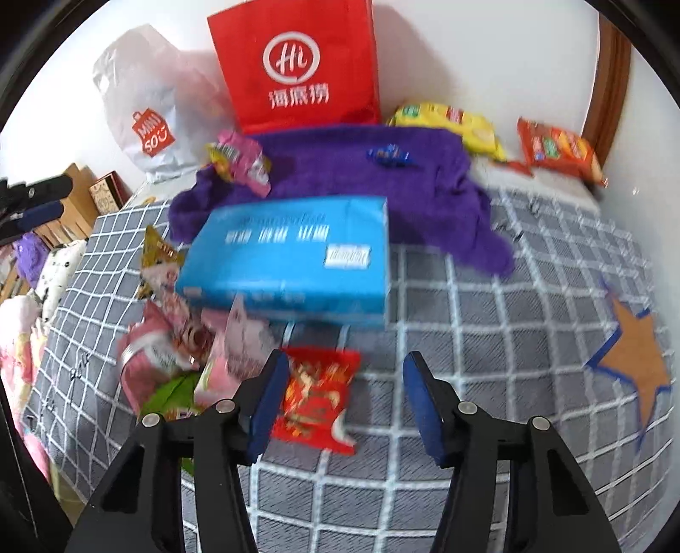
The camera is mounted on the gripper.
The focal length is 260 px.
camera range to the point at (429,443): 6.7cm
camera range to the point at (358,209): 18.1cm
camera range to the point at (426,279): 21.2cm
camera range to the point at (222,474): 4.6cm
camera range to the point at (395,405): 16.0cm
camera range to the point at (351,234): 16.7cm
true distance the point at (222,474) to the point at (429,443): 5.8cm
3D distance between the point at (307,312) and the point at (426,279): 10.2cm
